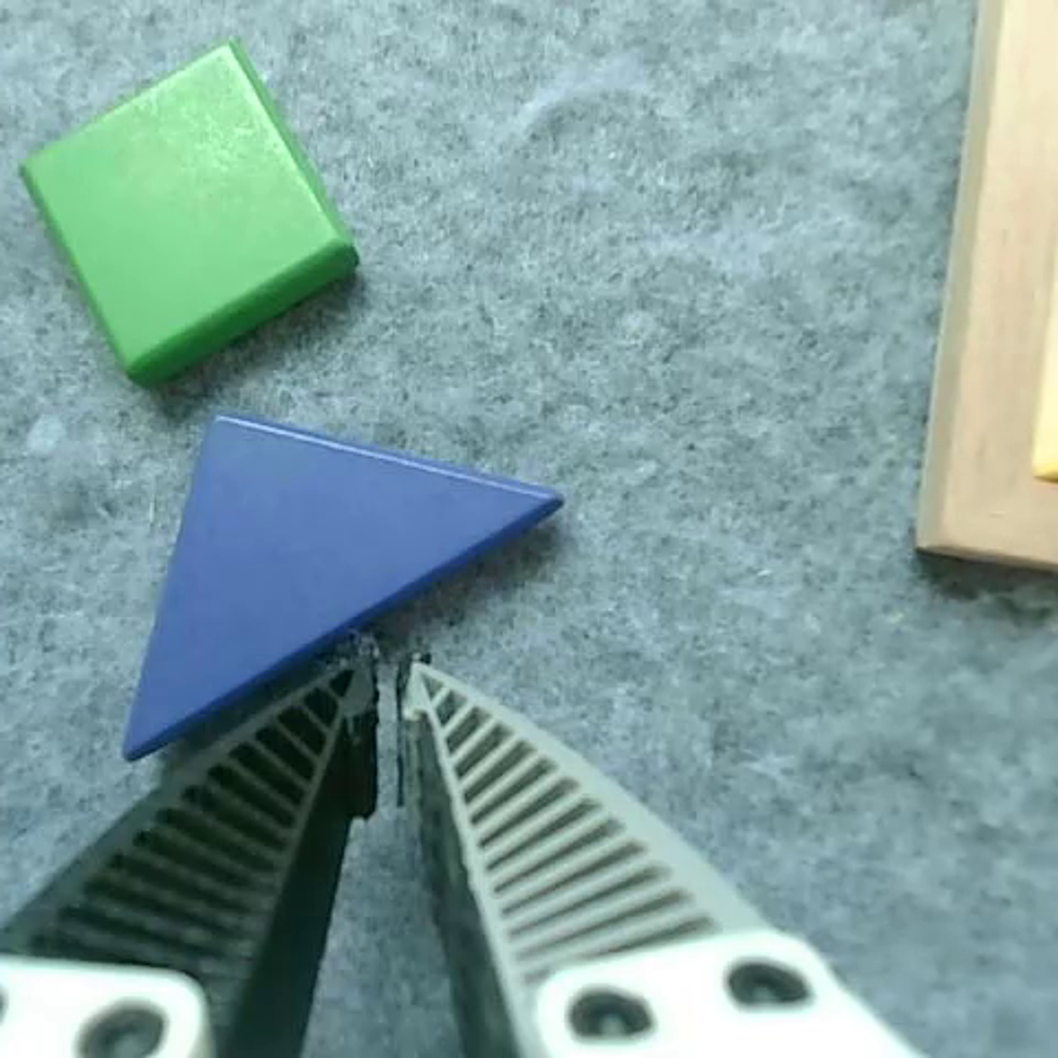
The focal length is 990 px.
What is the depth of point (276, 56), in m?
0.145
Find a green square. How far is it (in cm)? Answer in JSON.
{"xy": [192, 210], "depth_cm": 13.4}
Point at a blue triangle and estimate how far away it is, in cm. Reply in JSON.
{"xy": [325, 563], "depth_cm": 12.7}
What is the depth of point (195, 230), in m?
0.134
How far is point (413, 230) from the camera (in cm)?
14.0
